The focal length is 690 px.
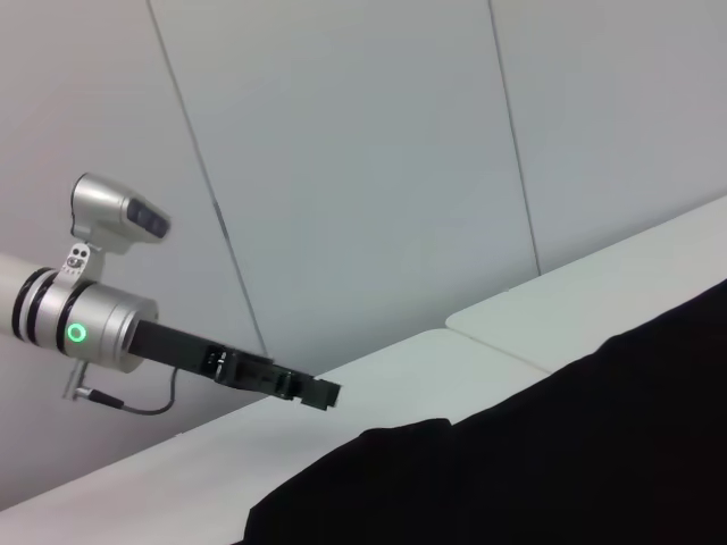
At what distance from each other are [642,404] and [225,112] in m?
0.52

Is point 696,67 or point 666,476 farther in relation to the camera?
point 696,67

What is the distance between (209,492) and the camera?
2.032ft

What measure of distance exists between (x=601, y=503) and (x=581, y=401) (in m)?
0.13

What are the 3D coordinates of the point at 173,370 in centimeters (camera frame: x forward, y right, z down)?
(80.9, -23.1, 11.2)

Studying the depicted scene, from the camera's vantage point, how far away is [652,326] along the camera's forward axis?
0.68 metres

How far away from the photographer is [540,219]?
36.68 inches

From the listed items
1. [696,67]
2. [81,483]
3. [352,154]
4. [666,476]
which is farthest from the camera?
[696,67]

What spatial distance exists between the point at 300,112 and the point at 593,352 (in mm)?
415

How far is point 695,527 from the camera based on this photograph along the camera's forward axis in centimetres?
42.8

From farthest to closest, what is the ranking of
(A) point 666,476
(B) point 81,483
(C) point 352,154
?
(C) point 352,154, (B) point 81,483, (A) point 666,476

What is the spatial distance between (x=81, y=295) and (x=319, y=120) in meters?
0.40

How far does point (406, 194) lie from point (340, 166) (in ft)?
0.31

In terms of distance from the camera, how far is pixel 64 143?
726 millimetres

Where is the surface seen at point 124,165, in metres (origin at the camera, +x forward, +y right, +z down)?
(0.750, -0.266, -0.119)

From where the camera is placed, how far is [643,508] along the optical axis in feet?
1.49

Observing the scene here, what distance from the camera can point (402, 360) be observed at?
30.64 inches

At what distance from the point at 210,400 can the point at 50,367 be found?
0.18 m

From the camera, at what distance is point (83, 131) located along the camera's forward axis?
2.392 feet

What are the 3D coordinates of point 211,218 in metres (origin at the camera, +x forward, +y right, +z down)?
(0.793, -0.182, -0.065)

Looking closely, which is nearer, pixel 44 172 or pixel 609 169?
pixel 44 172

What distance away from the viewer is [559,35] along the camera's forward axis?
87.4 cm

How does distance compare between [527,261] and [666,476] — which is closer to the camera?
[666,476]
